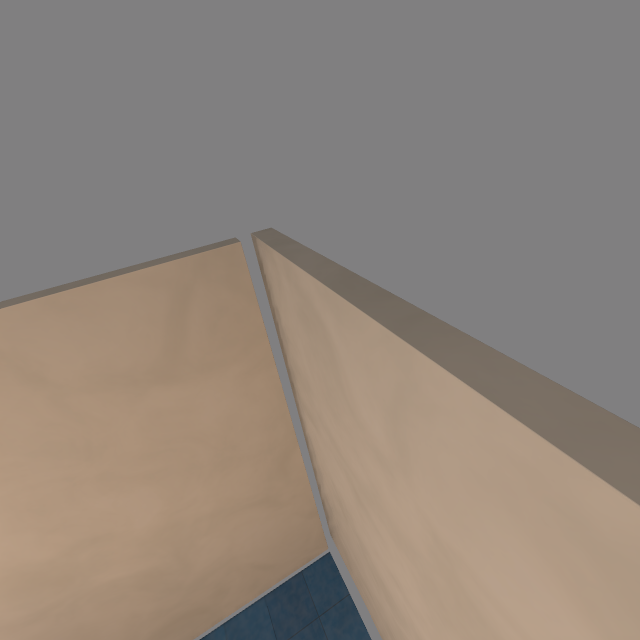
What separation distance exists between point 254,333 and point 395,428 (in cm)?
82.7

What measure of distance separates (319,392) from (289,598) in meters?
2.056

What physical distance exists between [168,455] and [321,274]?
3.840 ft

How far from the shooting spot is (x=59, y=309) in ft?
3.207

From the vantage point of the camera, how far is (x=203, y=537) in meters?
1.729

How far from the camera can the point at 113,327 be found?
1.070 metres

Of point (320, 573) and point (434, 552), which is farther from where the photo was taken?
point (320, 573)

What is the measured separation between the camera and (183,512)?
5.187 feet

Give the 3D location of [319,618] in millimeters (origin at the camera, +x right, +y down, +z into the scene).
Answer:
(-3, 2034, 2112)

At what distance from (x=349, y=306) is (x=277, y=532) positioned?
2.020 metres

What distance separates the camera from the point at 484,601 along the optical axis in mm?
575

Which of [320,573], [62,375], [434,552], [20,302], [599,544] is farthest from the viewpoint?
[320,573]

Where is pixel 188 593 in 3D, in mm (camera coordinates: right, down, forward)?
(-797, 1657, 1877)

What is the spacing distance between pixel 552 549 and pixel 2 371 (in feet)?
4.664

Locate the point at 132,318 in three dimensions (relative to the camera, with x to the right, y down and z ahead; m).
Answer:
(-0.657, -0.005, 1.086)

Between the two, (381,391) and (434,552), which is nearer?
(381,391)

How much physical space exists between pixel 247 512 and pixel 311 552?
2.988ft

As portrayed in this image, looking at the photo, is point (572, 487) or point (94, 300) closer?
point (572, 487)

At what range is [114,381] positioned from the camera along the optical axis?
3.768ft

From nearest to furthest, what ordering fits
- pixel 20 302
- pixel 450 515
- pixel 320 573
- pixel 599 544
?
pixel 599 544, pixel 450 515, pixel 20 302, pixel 320 573

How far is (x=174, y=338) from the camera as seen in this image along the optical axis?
3.884ft

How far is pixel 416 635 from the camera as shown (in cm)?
113.6

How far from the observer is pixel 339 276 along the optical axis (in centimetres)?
75.6
